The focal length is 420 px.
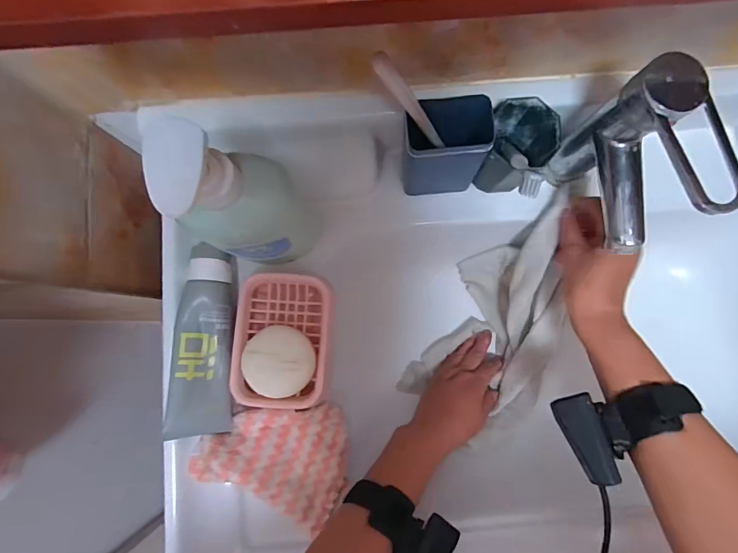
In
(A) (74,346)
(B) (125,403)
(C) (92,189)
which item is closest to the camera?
(C) (92,189)

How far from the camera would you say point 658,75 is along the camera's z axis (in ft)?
0.834

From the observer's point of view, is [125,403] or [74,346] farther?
[125,403]

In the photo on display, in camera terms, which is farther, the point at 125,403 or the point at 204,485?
the point at 125,403

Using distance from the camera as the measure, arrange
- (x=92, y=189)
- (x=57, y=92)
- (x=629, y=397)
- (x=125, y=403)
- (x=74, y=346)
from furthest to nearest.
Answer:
(x=125, y=403) → (x=74, y=346) → (x=92, y=189) → (x=57, y=92) → (x=629, y=397)

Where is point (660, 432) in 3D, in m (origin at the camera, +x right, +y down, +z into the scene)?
(0.214, 0.114, 0.290)

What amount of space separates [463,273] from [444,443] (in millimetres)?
218

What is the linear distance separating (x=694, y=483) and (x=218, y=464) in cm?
37.0

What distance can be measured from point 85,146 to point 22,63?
7.1 centimetres

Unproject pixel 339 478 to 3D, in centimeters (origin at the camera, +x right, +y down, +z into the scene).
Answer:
(-2.7, 19.5, 40.1)

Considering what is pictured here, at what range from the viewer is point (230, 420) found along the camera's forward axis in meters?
0.394

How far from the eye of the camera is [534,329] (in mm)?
462

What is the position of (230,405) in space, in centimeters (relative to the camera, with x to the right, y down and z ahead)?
(-12.7, 12.0, 39.5)

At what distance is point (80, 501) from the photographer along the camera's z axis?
2.019ft

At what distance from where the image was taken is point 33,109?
348mm

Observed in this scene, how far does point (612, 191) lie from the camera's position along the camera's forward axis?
32.1 cm

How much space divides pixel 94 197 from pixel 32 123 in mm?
71

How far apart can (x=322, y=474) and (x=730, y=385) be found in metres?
0.462

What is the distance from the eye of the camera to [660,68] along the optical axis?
0.255 m

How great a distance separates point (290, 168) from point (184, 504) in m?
0.321

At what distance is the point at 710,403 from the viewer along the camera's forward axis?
1.500ft

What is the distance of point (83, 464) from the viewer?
610mm

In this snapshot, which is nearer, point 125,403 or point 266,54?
point 266,54
